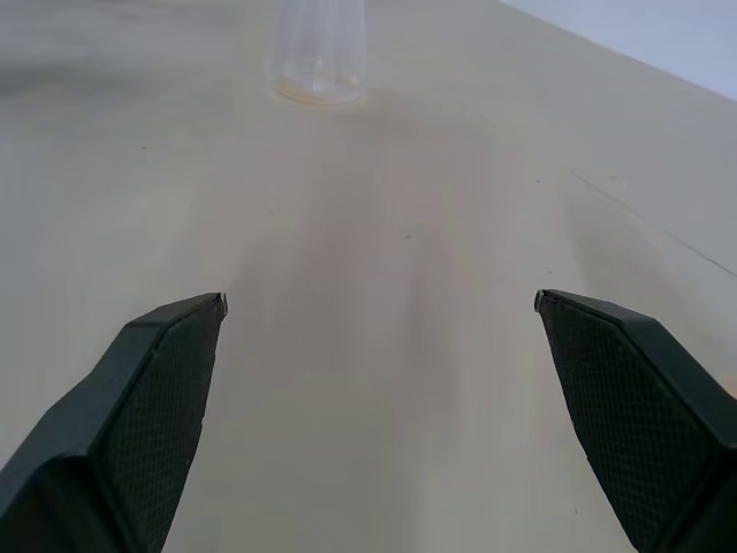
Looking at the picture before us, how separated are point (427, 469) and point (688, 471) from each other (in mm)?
104

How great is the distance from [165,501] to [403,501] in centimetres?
9.4

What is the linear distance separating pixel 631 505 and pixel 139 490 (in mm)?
74

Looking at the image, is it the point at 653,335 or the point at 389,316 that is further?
the point at 389,316

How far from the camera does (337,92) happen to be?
1.156ft

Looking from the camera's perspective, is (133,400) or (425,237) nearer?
(133,400)

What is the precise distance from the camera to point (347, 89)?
1.175 ft

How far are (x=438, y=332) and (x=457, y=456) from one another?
0.056 m

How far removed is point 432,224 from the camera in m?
0.256

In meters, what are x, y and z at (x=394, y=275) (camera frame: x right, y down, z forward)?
(0.016, 0.001, 0.220)

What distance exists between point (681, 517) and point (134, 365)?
79 mm

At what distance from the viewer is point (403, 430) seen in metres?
0.161

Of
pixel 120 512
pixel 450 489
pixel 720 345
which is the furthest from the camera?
pixel 720 345

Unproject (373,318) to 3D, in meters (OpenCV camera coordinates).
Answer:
(0.005, 0.019, 0.199)

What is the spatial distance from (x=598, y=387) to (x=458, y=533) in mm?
84

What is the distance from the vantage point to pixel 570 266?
0.809ft

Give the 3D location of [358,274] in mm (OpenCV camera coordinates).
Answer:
(-2, 0, 218)

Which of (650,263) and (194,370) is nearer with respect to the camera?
(194,370)

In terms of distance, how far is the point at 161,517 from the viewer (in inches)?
2.71

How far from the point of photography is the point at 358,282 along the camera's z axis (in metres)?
0.214

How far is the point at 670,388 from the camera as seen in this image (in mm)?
62

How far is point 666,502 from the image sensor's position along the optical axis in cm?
6.3

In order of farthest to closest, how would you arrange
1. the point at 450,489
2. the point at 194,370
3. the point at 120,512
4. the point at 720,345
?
the point at 720,345
the point at 450,489
the point at 194,370
the point at 120,512
